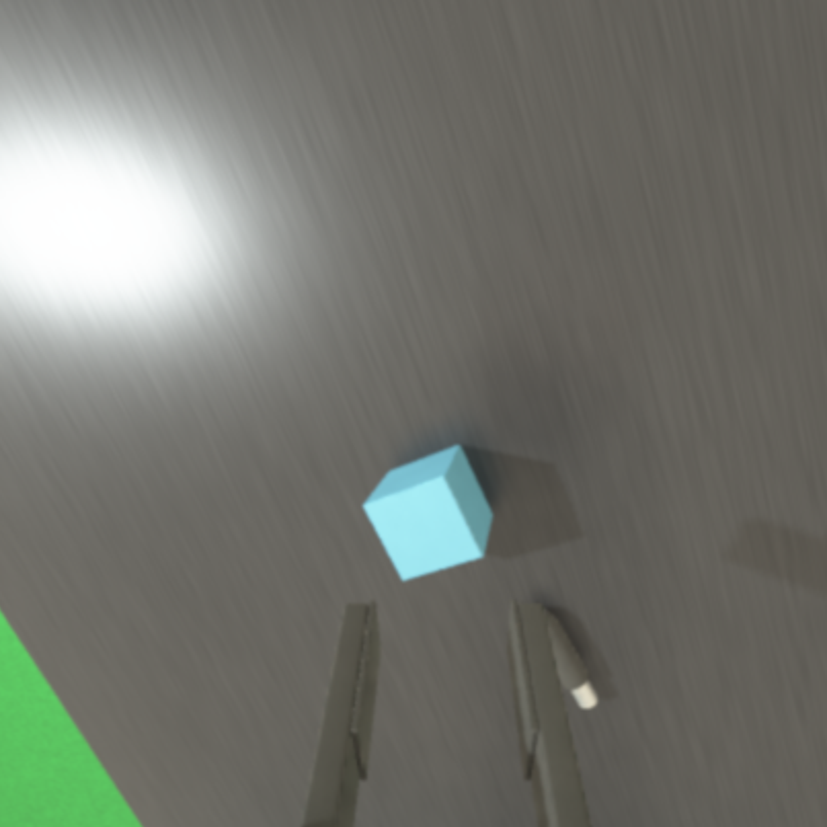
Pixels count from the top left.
Prompt: Along the direction of approach, how far does the plug at 569,665 lie ahead of the tips? Tell me briefly.
Response: 5.4 centimeters.

Prompt: Along the direction of approach, how far does the cube at 431,514 lie ahead of the tips? Tell me briefly.
Response: 6.0 centimeters.

Prompt: Along the direction of approach, how far does the spot at 676,249 lie ahead of the tips? Tell me briefly.
Response: 9.8 centimeters.

Prompt: If the jaws kept going straight ahead, would they pass within 3 centimeters of the cube at 431,514?
Response: Yep.

Prompt: For alignment with the plug at 569,665, would you move the gripper left or right? Tell me briefly.
Response: Right, no doubt.

Prompt: Robot, how far up or down in your own frame do you need to shift to line up with the plug at 569,665? Tell me briefly.
Response: About 9.4 centimeters down.

Prompt: Is the spot at 676,249 on the gripper's right or left side? Tell me briefly.
Response: Should be right.

